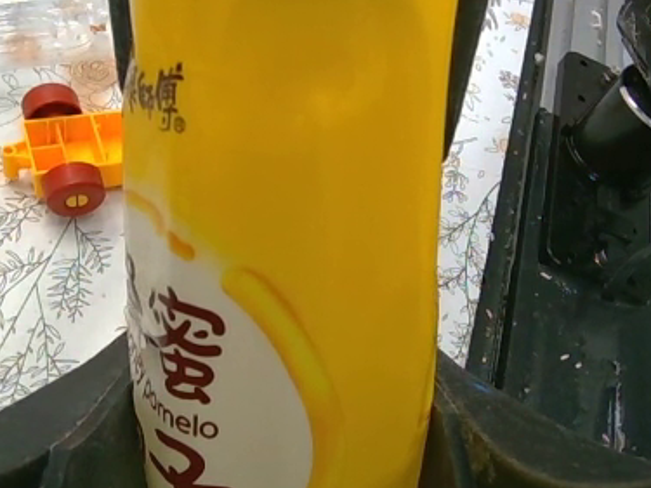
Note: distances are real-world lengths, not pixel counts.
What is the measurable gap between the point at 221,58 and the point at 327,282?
1.08 inches

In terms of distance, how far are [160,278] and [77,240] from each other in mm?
250

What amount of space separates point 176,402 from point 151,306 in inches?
0.50

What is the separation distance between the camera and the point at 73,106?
0.320 m

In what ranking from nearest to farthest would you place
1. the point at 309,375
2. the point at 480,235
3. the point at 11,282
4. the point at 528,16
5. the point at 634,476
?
the point at 634,476 < the point at 309,375 < the point at 11,282 < the point at 480,235 < the point at 528,16

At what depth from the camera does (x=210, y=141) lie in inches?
2.88

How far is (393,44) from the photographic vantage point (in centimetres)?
7.2

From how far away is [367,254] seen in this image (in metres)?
0.079

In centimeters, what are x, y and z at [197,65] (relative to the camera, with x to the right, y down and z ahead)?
(-1.3, -1.9, 7.1)

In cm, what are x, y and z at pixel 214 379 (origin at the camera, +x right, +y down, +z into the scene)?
(-1.4, 1.7, 8.3)

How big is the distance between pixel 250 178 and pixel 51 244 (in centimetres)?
26.2

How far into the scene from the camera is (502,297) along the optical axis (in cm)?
38.1

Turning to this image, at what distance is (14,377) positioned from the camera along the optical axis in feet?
0.891

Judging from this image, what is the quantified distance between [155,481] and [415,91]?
0.064m

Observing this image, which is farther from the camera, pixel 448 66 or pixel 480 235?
pixel 480 235

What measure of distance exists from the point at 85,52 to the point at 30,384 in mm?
183

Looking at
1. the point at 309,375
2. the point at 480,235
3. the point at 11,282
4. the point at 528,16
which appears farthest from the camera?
the point at 528,16

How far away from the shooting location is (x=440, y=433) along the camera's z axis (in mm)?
94

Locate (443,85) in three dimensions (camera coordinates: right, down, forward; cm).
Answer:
(1.4, -1.9, 8.1)

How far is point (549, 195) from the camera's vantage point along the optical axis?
426 mm

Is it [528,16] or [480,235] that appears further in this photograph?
[528,16]

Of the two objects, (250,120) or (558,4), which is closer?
(250,120)

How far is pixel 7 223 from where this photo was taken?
30.6cm
